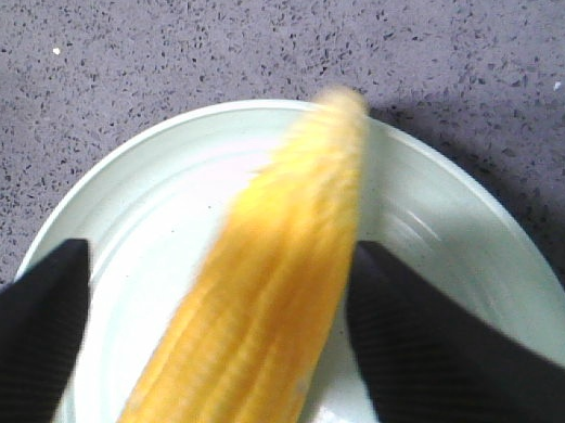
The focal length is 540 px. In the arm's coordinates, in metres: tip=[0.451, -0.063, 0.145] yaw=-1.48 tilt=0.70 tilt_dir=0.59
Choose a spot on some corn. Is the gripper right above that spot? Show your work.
Corn: pixel (234, 360)
Spot straight below the gripper: (264, 280)
Offset right in the picture ≈ -0.008 m
Offset up in the picture ≈ -0.021 m
Picture right, in the arm's axes = (cos(yaw), sin(yaw)) = (cos(-1.48), sin(-1.48)) = (0.091, -0.996)
Picture up, in the arm's axes = (-sin(yaw), cos(yaw)) = (0.996, 0.091)
Move = offset right × picture right + offset up × picture up = -0.008 × (0.091, -0.996) + (-0.021) × (0.996, 0.091) = (-0.022, 0.006) m
Goal = tip + move = (0.451, -0.063) + (-0.022, 0.006) = (0.429, -0.057) m
Length of the move = √((-0.022)² + 0.006²) = 0.023 m
Lined up (within 0.02 m)? 0.023 ≥ 0.02, so no
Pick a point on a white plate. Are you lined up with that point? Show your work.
White plate: pixel (150, 205)
Spot straight below the gripper: (264, 280)
Offset right in the picture ≈ -0.059 m
Offset up in the picture ≈ 0.027 m
Picture right, in the arm's axes = (cos(yaw), sin(yaw)) = (cos(-1.48), sin(-1.48)) = (0.091, -0.996)
Picture up, in the arm's axes = (-sin(yaw), cos(yaw)) = (0.996, 0.091)
Move = offset right × picture right + offset up × picture up = -0.059 × (0.091, -0.996) + 0.027 × (0.996, 0.091) = (0.022, 0.061) m
Goal = tip + move = (0.451, -0.063) + (0.022, 0.061) = (0.473, -0.002) m
Length of the move = √(0.022² + 0.061²) = 0.065 m
Lined up (within 0.02 m)? 0.065 ≥ 0.02, so no
